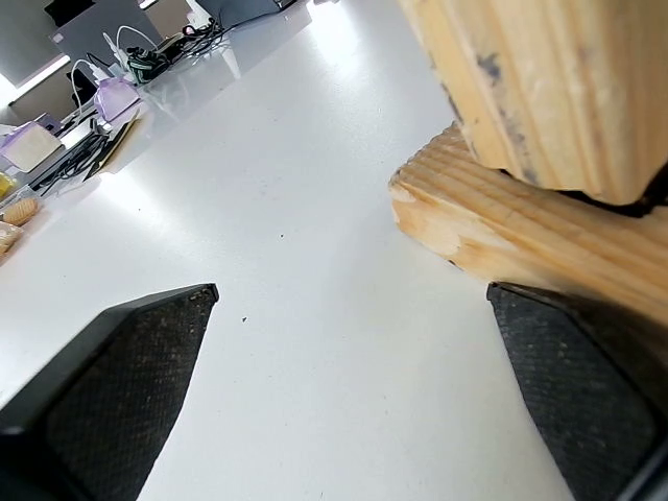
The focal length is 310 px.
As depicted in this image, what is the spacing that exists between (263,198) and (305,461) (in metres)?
0.151

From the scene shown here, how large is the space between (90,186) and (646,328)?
526mm

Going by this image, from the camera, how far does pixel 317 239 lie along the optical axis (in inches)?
5.94

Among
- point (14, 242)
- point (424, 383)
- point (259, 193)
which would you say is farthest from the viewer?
point (14, 242)

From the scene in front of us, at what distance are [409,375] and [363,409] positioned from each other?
0.017m

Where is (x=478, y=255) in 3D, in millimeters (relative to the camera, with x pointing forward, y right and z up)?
(100, 43, 5)

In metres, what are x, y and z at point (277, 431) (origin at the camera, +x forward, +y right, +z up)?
(0.100, -0.021, -0.051)

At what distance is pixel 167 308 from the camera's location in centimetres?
7.5

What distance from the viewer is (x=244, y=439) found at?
0.336 ft

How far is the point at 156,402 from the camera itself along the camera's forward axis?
0.069 m

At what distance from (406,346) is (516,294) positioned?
0.116 ft

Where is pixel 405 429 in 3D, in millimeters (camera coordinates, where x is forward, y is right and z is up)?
(86, 17, -43)

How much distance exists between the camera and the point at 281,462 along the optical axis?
9.3cm

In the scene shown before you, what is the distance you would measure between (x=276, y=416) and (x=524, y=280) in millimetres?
87

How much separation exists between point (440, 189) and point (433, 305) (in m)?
0.038

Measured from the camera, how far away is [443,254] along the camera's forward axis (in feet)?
0.382

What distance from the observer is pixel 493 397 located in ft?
0.272

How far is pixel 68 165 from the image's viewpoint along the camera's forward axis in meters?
0.538

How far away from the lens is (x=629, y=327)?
0.223 feet

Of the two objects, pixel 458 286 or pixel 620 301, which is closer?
pixel 620 301

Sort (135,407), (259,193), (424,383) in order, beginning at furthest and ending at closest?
(259,193) → (424,383) → (135,407)

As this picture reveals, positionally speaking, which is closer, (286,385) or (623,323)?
(623,323)

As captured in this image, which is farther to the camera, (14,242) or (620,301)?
(14,242)
